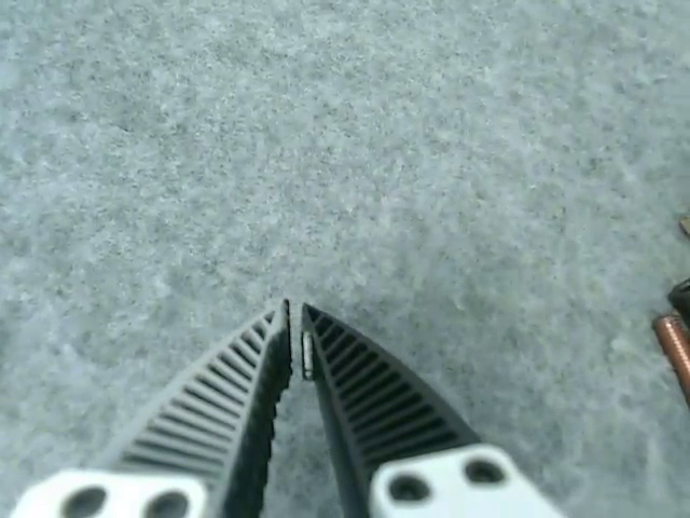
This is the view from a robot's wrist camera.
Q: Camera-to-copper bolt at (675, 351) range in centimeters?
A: 16.4
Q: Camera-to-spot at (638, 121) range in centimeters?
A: 19.5
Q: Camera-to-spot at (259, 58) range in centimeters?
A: 17.5
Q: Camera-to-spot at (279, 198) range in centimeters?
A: 16.1
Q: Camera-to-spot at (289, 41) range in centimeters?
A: 18.0
